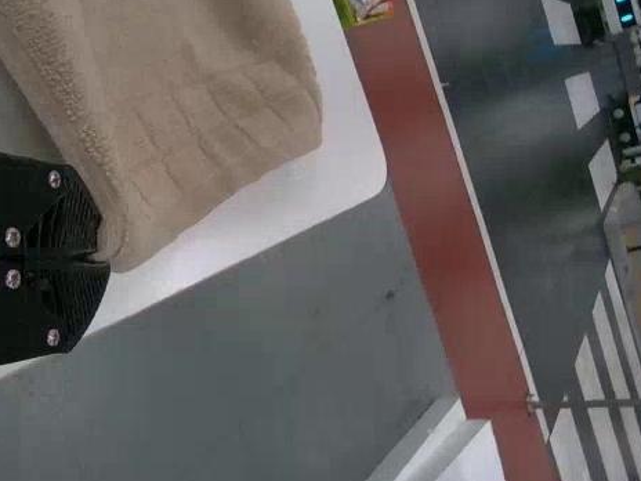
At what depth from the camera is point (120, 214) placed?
26.4cm

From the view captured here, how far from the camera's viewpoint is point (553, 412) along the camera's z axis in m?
3.368

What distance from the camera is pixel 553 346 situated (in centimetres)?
365.3

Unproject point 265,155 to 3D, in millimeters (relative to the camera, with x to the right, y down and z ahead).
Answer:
(-33, -51, 325)

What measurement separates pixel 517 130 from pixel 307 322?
296.1cm

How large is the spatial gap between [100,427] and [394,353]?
3.920 feet

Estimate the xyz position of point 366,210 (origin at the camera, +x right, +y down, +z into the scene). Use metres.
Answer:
(0.171, -0.111, 2.067)

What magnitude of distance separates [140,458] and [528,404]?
2.490m

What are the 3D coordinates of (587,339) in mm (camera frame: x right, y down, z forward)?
(2124, 792, 4419)

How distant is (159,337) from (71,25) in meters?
1.032

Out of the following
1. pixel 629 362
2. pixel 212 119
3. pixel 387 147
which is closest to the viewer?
pixel 212 119

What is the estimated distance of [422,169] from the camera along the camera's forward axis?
256.3 cm

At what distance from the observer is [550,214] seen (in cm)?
429.0

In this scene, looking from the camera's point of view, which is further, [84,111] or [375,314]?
[375,314]

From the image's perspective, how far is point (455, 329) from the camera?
8.145 ft

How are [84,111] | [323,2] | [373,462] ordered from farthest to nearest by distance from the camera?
[373,462]
[323,2]
[84,111]

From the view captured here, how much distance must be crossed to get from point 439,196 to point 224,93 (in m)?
2.430

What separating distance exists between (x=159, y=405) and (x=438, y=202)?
71.08 inches

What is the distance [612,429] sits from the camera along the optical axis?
450.5 cm

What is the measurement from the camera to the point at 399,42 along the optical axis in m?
2.653

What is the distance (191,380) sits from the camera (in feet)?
4.125

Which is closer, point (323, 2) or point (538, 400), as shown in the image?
point (323, 2)

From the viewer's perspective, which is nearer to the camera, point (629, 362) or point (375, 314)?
point (375, 314)
